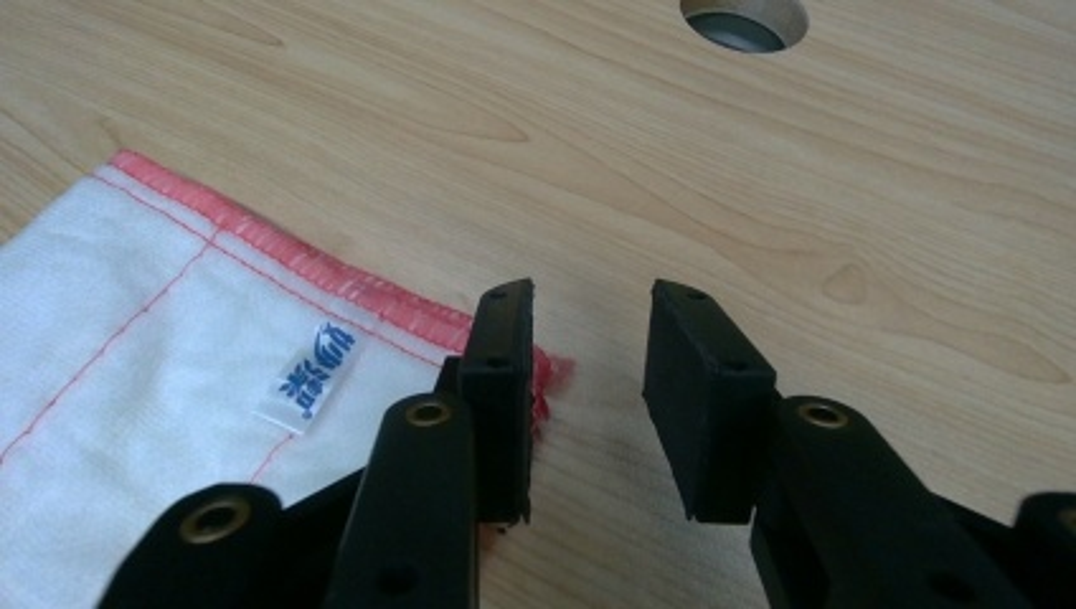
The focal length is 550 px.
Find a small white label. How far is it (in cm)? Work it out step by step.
Position in the image: (303, 384)
Edge pixels: (280, 422), (342, 329)
Size in pixels = √((342 - 280)² + (422 - 329)²) = 112 px
Actual size ≈ 2.6 cm
Distance = focal length × actual size / size in pixels = 550 × 2.6 / 112 = 12.8 cm
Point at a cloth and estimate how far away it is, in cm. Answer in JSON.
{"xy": [173, 308], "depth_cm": 14.3}
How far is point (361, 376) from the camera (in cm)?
13.6
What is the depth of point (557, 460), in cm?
12.8
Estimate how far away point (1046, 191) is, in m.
0.173
